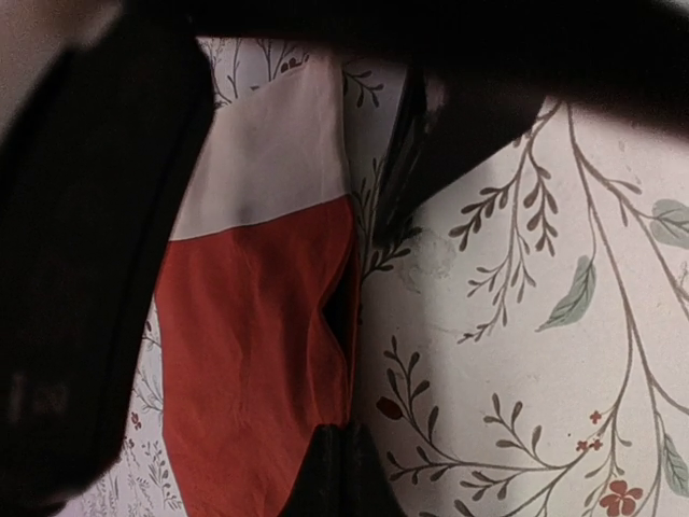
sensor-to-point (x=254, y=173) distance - 17.7 centimeters.
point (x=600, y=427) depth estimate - 9.1 centimeters.
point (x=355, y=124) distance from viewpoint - 14.8 centimeters.
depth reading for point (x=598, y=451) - 8.9 centimeters.
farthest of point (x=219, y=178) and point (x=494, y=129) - Point (x=219, y=178).
